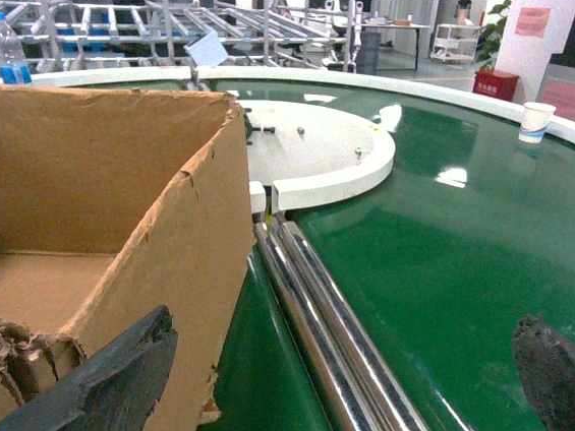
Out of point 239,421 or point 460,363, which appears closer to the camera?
point 239,421

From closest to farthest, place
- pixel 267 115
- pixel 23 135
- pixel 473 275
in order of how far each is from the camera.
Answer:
pixel 23 135 < pixel 473 275 < pixel 267 115

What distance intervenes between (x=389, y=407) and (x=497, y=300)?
22.1 cm

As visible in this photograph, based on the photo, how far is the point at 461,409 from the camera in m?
0.325

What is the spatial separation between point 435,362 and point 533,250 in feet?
0.977

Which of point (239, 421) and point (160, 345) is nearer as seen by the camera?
point (160, 345)

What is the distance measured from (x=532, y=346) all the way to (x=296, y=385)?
290 mm

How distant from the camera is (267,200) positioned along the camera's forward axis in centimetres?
62.4

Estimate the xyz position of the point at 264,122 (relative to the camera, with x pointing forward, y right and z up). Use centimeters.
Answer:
(108.8, -6.1, 24.5)

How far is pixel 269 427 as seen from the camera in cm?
31.3

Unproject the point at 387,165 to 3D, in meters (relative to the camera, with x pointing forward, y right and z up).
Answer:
(0.743, 0.183, 0.092)

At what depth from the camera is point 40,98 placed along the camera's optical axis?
40.2 cm

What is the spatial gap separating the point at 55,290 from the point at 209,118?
24.3 cm

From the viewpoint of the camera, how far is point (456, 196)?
2.324 ft

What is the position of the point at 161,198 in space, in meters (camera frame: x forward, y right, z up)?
(0.207, -0.063, 0.008)

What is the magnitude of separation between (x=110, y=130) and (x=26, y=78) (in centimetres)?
89.5

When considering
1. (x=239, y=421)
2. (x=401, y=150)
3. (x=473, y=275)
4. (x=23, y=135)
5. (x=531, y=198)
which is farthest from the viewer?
(x=401, y=150)

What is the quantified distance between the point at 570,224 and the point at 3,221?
2.613 ft

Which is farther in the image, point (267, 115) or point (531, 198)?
point (267, 115)

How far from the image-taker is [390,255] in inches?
21.05

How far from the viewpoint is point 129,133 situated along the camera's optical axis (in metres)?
0.411

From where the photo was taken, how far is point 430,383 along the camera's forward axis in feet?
1.144

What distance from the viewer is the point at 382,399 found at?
328mm
